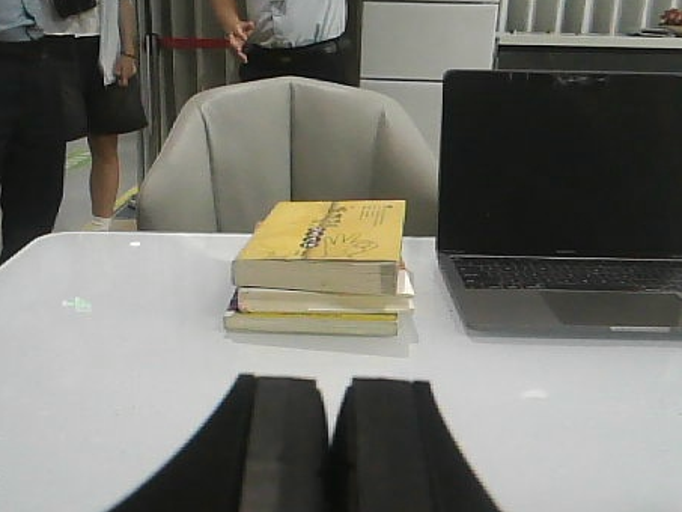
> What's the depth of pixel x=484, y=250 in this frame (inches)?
32.8 in
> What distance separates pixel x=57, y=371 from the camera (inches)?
22.4 in
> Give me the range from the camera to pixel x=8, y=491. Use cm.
42.6 cm
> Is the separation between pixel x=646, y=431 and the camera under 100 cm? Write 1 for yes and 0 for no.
1
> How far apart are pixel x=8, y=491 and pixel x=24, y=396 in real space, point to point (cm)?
11.5 cm
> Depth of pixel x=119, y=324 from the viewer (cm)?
65.4 cm
